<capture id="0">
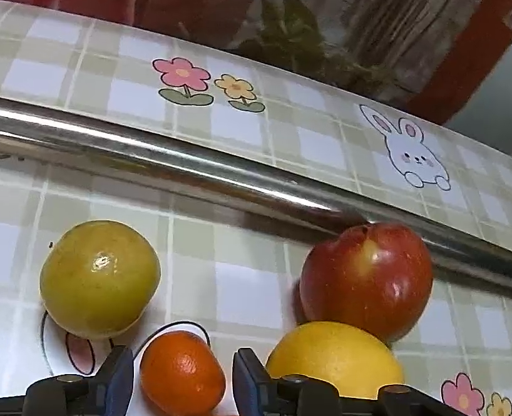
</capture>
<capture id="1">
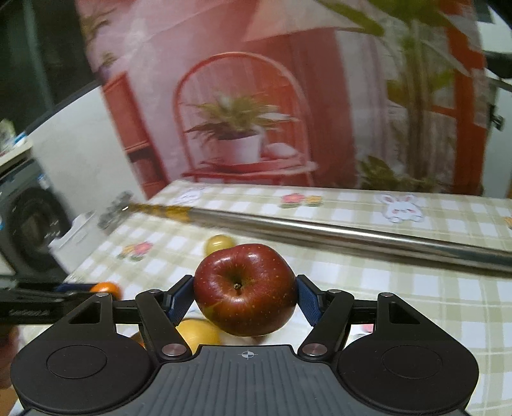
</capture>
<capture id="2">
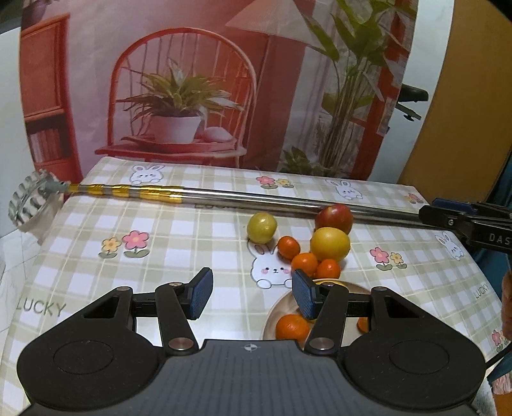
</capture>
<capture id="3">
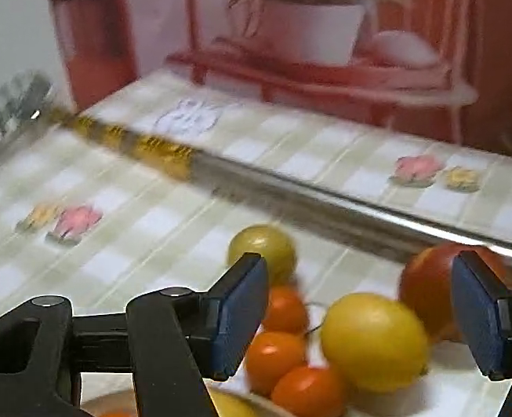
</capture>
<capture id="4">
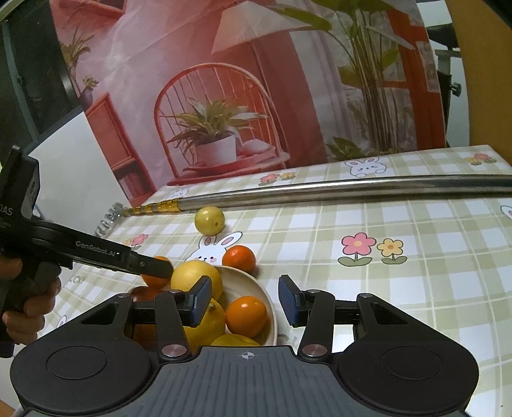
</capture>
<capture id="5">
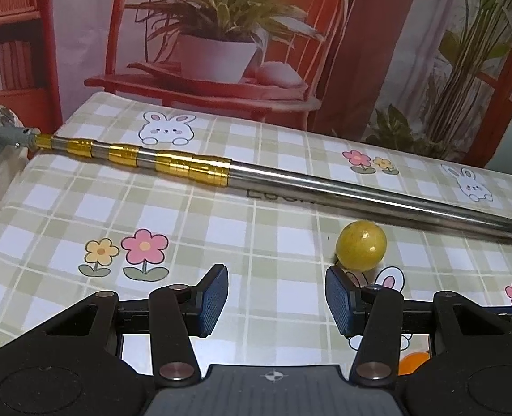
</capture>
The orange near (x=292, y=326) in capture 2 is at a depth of 9 in.
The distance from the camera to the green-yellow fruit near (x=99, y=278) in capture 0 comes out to 6 in.
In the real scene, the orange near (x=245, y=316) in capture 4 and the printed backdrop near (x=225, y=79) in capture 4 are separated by 26 in, point to point.
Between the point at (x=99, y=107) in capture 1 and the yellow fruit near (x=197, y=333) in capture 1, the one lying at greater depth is the point at (x=99, y=107) in capture 1.
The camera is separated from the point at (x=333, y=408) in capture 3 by 12 in.
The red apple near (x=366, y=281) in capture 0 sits 8 in from the camera.
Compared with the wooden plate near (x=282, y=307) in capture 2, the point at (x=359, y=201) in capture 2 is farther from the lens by 10 in.
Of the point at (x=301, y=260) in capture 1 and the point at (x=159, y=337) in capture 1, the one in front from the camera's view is the point at (x=159, y=337) in capture 1.
